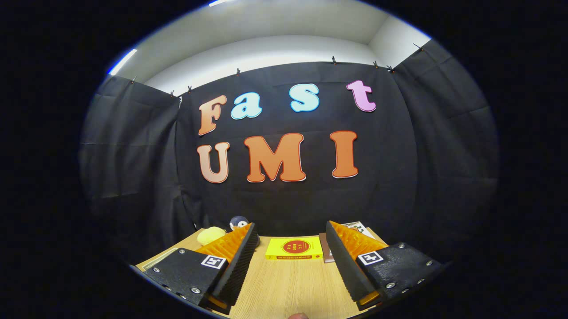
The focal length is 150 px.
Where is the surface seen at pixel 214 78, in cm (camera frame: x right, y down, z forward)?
(-69.1, -93.8, 100.3)

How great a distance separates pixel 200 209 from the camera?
1.015 metres

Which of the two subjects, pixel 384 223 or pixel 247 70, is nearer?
pixel 384 223

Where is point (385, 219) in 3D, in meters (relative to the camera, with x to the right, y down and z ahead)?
(0.645, 0.409, 0.743)

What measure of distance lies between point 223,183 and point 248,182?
20.2cm

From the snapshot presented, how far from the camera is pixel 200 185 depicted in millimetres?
997

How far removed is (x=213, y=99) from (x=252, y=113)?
0.432 meters

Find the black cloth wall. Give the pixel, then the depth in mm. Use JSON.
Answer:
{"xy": [293, 200], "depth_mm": 853}

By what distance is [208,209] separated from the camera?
993 millimetres

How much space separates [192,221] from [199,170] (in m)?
0.541

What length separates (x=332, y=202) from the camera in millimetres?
810

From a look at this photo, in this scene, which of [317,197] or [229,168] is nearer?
[317,197]

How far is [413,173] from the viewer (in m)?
0.708

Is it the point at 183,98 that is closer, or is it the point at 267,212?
the point at 267,212

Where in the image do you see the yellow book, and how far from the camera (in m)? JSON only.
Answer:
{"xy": [294, 248], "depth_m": 0.561}

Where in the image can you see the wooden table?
(288,283)

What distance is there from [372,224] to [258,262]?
0.736m

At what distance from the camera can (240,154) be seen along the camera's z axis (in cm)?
90.9

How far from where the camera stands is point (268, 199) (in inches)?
34.70

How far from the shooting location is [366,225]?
77.1 cm
